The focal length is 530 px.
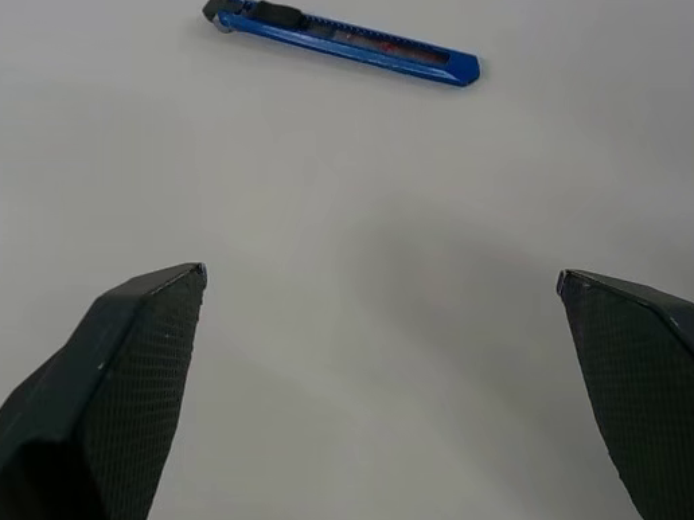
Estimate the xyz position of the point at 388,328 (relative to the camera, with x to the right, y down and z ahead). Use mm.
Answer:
(11, 19, 149)

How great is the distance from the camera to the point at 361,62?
0.715 ft

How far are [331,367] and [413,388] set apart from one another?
2.2cm

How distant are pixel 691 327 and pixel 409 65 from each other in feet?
0.520

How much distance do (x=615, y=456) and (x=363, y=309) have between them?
0.271ft

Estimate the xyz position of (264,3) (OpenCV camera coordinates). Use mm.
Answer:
(-36, -112, 228)

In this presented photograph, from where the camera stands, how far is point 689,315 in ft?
0.237

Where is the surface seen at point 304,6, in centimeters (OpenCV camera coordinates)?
(-2.0, -12.0, 24.8)

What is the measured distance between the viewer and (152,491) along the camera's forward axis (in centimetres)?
7.6

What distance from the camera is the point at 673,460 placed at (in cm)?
6.8

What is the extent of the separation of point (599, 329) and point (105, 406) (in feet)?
0.247

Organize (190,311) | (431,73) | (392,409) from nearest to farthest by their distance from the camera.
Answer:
(190,311)
(392,409)
(431,73)

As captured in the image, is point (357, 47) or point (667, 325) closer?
point (667, 325)

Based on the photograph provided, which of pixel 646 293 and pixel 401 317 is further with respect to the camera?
pixel 401 317

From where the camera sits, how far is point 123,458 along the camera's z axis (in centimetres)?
6.6

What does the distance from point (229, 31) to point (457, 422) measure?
0.201m

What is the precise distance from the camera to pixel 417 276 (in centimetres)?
15.8

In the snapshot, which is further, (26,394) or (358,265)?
(358,265)

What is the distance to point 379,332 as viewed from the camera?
0.149m

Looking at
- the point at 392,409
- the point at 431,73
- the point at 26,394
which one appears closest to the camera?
the point at 26,394

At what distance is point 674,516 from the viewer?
0.068 meters

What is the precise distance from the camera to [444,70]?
198mm
